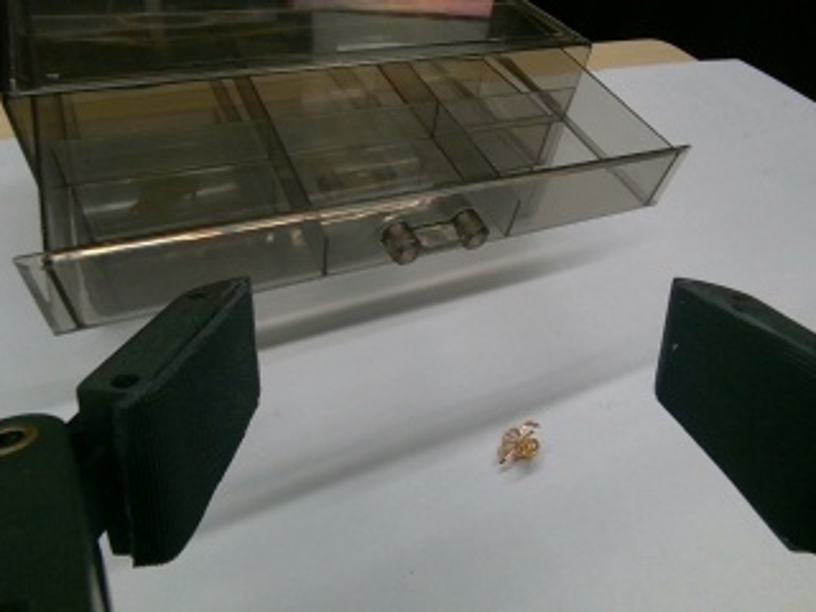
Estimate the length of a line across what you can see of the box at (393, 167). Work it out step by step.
Physical size ≈ 23.4 cm
Endpoints: (31, 167), (674, 167)
Size in pixels = 674 - 31 = 643 px
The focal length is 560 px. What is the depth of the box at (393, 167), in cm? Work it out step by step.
Distance = focal length · physical size / size in pixels = 560 · 23.4 / 643 = 20.4 cm
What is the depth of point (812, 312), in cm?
31.2
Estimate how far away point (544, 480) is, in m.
0.22
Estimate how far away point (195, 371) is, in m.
0.08
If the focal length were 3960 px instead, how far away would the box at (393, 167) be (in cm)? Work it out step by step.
Distance = focal length · physical size / size in pixels = 3960 · 23.4 / 643 = 144.1 cm
